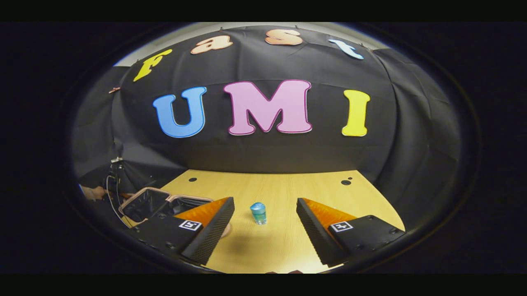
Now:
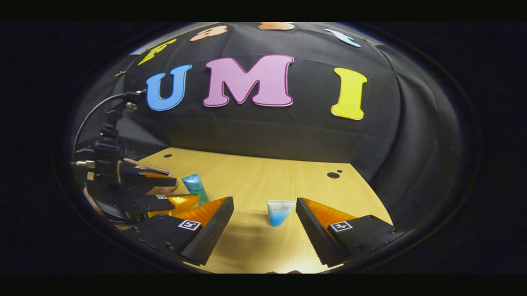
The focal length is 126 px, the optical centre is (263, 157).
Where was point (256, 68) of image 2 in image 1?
[277, 95]
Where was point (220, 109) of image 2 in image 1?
[247, 137]
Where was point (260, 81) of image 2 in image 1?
[283, 109]
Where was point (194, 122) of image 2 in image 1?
[219, 148]
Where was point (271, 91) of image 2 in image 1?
[294, 119]
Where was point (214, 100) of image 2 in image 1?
[241, 129]
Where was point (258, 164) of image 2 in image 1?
[286, 181]
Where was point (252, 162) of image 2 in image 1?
[280, 180]
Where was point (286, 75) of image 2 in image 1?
[305, 103]
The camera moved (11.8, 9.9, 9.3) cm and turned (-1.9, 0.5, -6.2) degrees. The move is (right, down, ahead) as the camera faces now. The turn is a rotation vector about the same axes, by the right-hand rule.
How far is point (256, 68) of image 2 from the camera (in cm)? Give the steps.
Same point in image 1: (277, 95)
Lens distortion: too large to triangulate
Depth by eye ≈ 36.0 cm
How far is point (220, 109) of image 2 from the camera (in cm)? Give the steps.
Same point in image 1: (247, 137)
Lens distortion: too large to triangulate
Depth by eye ≈ 49.0 cm
